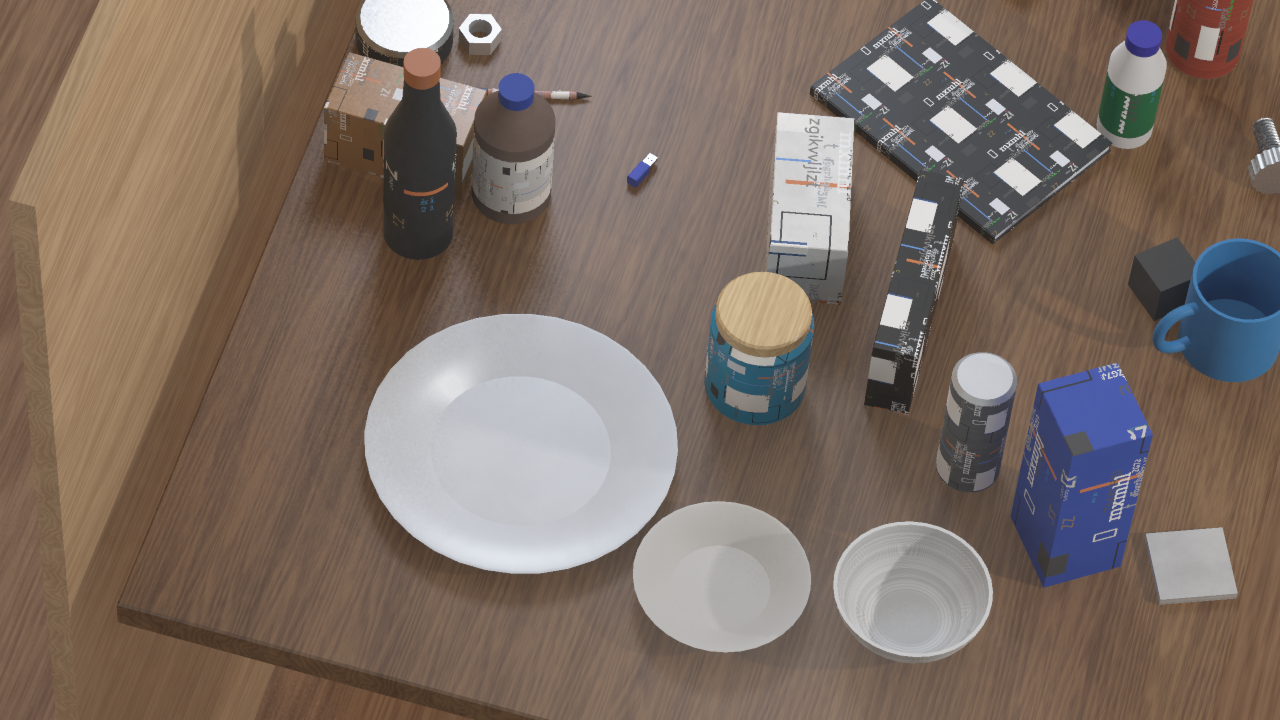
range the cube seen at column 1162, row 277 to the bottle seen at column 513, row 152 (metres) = 0.6
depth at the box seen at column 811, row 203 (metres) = 4.1
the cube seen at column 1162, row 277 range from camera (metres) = 4.1
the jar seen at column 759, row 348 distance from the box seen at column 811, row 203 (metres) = 0.2
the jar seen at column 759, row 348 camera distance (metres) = 4.0
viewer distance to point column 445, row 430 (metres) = 4.0
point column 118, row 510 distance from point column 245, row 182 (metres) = 0.3
